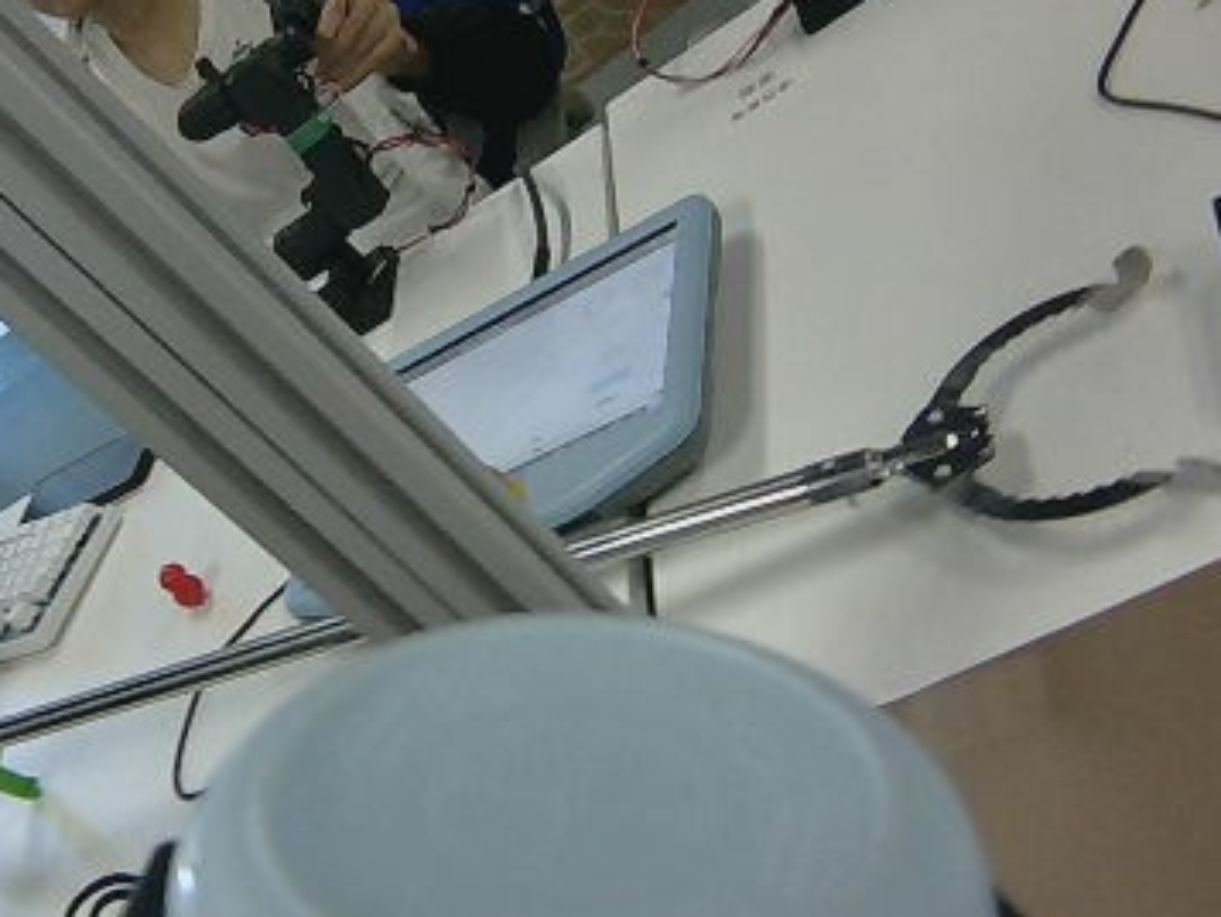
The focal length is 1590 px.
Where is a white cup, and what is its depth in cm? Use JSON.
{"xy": [559, 884], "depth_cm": 11.0}
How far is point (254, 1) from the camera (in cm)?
153.8
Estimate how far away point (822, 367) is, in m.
0.821
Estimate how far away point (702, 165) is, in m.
1.038
